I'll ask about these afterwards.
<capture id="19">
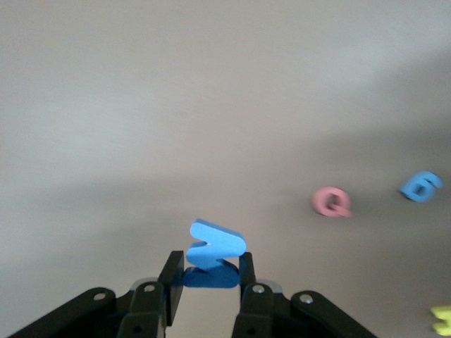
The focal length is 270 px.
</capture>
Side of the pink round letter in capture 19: right.
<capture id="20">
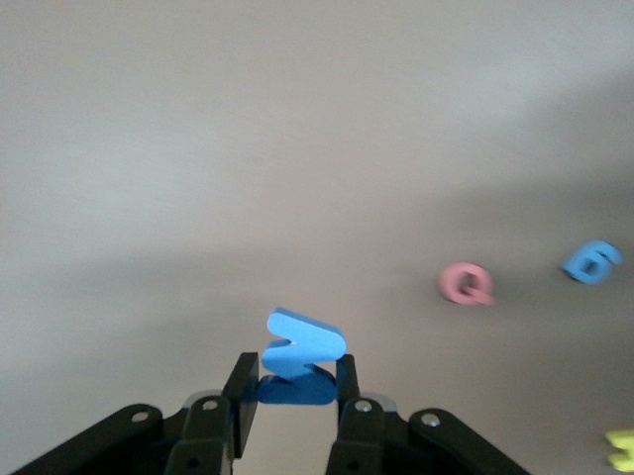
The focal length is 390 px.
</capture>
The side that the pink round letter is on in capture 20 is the right.
